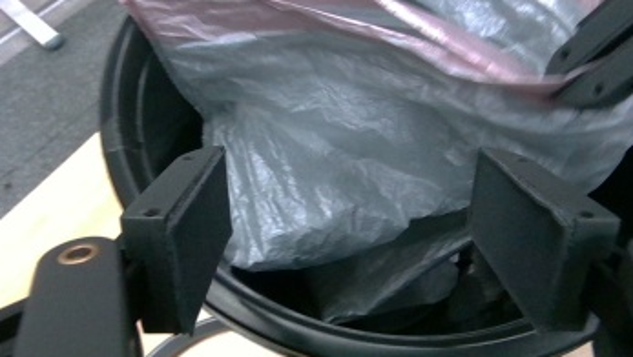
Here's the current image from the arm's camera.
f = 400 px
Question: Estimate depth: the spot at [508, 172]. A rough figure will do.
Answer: About 9cm from the camera.

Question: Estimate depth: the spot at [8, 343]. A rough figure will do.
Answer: About 7cm from the camera.

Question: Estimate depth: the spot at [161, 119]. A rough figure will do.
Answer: About 19cm from the camera.

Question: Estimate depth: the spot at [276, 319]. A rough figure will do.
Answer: About 13cm from the camera.

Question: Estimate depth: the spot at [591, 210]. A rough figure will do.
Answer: About 7cm from the camera.

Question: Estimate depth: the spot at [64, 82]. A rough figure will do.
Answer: About 136cm from the camera.

